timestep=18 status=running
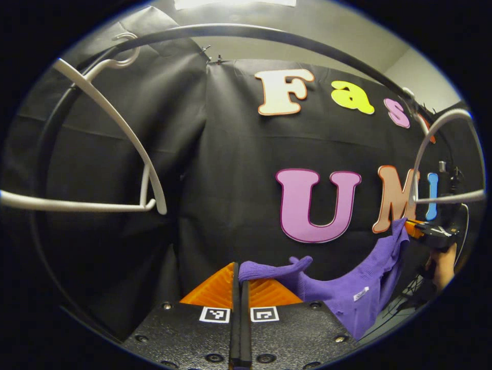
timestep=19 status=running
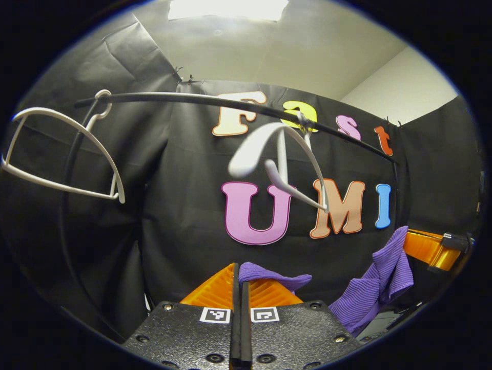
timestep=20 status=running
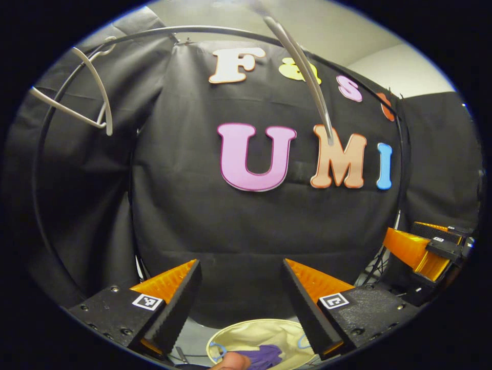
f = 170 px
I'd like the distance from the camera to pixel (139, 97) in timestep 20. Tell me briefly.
Approximately 43.7 centimetres.
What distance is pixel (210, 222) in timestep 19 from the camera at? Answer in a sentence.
It's roughly 61.7 centimetres from the lens.
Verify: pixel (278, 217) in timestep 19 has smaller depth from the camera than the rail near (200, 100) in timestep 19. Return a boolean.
false
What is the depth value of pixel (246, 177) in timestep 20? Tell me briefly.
About 60.9 centimetres.
